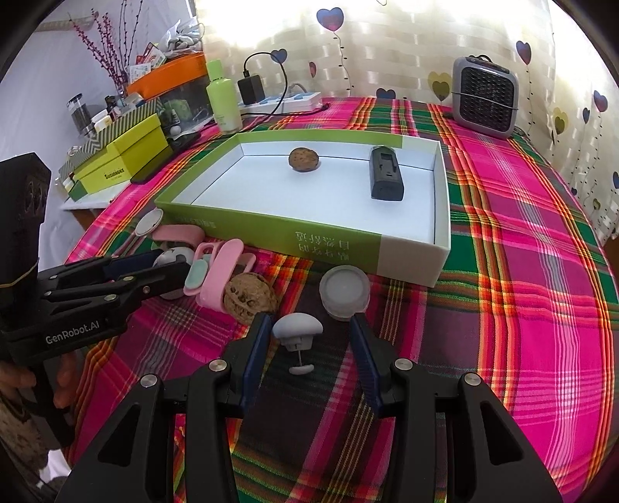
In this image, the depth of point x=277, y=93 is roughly 20.8 inches.
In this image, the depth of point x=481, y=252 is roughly 5.4 inches.
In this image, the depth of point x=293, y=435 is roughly 3.6 inches.
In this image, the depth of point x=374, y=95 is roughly 17.1 inches.
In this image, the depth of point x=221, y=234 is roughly 7.0 inches.
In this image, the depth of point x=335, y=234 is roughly 5.0 inches.
